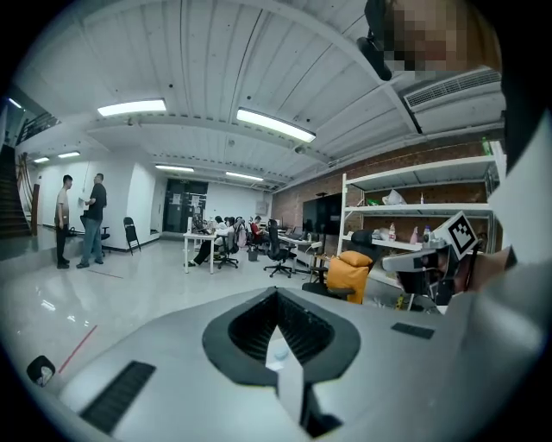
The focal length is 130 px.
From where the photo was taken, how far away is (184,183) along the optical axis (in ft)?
14.436

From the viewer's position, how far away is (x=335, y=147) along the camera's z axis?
243.5 centimetres

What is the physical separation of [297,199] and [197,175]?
3791 millimetres

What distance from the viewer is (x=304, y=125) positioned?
1.946 metres

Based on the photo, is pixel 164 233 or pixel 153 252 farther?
pixel 164 233

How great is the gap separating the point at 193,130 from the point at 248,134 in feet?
4.078

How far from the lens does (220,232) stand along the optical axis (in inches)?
105.55

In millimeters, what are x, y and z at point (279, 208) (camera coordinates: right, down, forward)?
(235, -609, 5268)

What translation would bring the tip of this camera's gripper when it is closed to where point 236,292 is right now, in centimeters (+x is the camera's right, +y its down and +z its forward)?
(-57.0, 100.9, 173.0)

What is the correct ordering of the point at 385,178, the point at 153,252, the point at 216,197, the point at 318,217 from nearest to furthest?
the point at 385,178 → the point at 318,217 → the point at 153,252 → the point at 216,197

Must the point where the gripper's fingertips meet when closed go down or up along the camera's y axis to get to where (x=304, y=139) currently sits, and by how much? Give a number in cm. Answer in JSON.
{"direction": "up", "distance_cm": 138.4}

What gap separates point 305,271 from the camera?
277.0 centimetres

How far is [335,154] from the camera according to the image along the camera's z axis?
105.95 inches

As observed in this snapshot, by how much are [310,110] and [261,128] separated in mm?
987

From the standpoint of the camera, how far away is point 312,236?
120.09 inches

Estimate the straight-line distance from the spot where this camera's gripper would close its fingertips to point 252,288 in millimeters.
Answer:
2184

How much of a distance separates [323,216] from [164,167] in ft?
14.297

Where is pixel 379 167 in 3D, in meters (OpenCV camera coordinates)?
(1.869, -0.975, 1.808)

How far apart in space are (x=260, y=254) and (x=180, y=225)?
10.753ft

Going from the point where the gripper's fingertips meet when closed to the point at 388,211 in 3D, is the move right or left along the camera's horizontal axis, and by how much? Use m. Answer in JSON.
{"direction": "right", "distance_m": 1.606}

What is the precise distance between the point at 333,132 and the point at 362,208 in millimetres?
1547

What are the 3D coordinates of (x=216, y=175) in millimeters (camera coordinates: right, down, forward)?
(-2060, -1726, 4333)

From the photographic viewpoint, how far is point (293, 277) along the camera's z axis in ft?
8.589

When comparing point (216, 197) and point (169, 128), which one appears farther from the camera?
point (216, 197)

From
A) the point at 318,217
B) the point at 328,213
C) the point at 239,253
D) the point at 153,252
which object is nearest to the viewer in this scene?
the point at 328,213

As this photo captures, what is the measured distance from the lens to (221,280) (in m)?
2.115

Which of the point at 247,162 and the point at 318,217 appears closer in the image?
the point at 318,217
